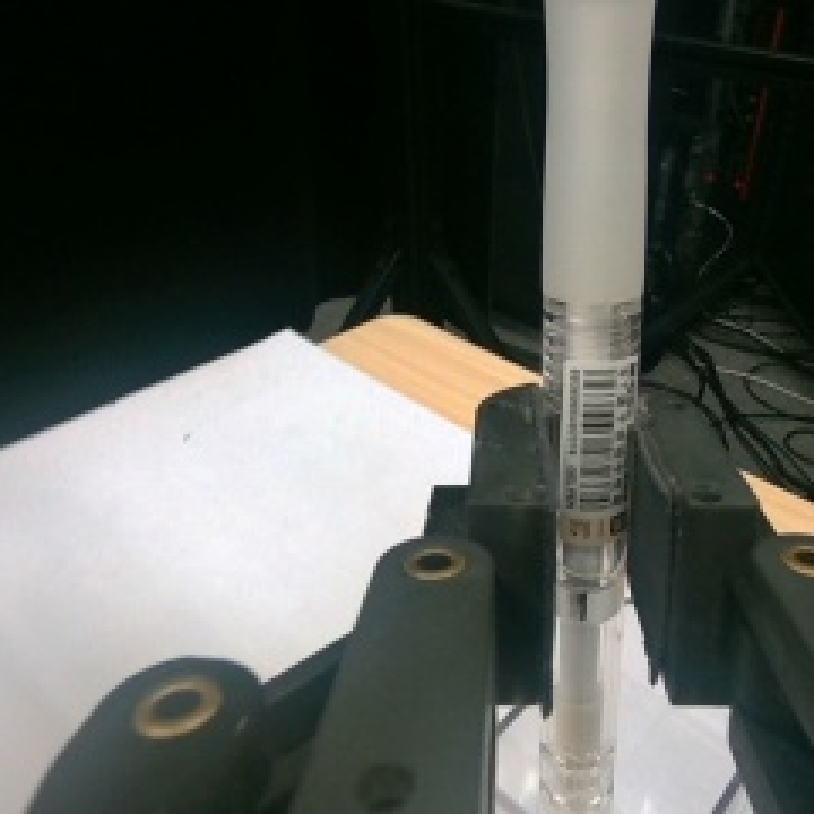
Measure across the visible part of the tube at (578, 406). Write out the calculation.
True size ≈ 1.1 cm
Opposite edges: (547, 406), (636, 407)
Apparent size = sqrt((636 - 547)^2 + (407 - 406)^2) = 89 px
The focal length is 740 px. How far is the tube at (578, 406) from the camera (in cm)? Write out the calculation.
Depth = focal length * true size / apparent size = 740 * 1.1 / 89 = 9.1 cm
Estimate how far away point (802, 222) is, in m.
1.666
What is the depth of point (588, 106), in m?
0.081
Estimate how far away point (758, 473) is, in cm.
138.9
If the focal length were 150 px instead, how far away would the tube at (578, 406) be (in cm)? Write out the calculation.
Depth = focal length * true size / apparent size = 150 * 1.1 / 89 = 1.9 cm
